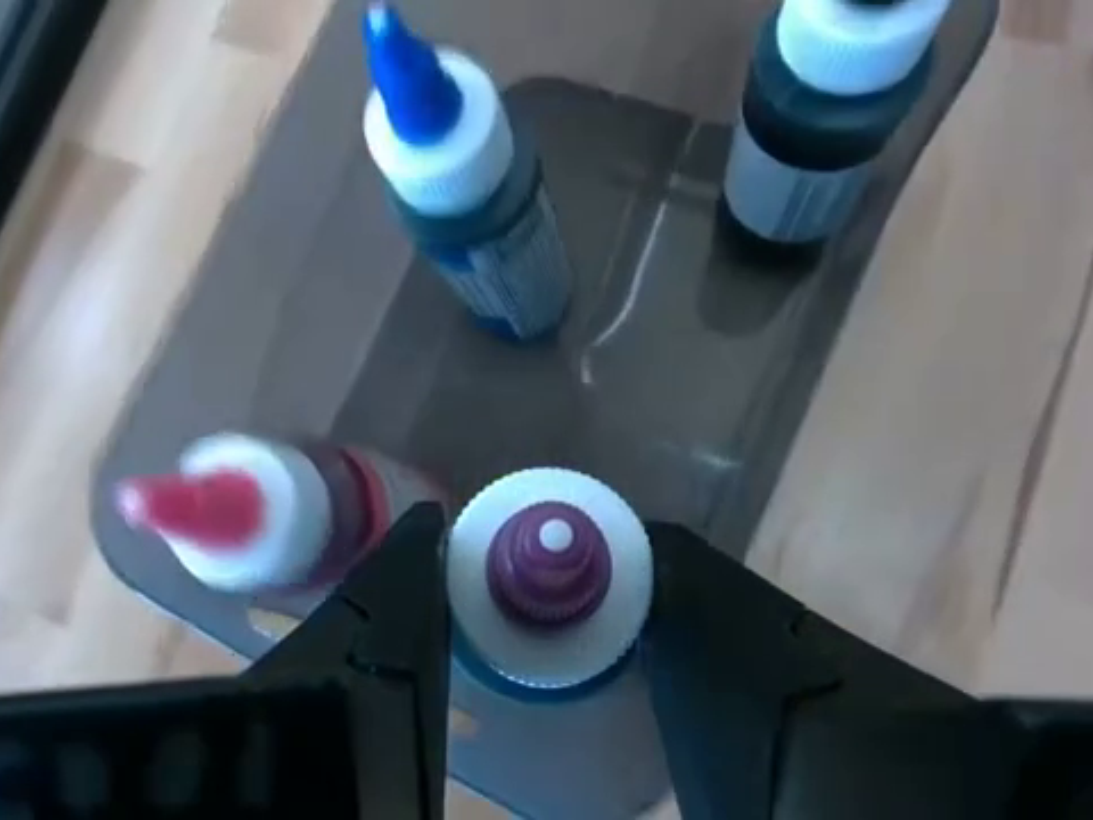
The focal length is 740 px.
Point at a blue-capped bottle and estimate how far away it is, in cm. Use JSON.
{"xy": [456, 160], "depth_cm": 13.9}
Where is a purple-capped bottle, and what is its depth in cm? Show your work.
Location: (547, 556)
Endpoints: (542, 467), (557, 695)
Size in pixels = √((557 − 542)² + (695 − 467)²) = 228 px
Physical size ≈ 2.7 cm
Depth = focal length × physical size / size in pixels = 740 × 2.7 / 228 = 8.8 cm
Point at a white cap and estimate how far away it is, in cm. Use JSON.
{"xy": [850, 44], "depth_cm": 12.9}
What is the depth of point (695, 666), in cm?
7.8
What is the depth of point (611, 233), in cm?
23.6
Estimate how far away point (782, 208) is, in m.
0.179
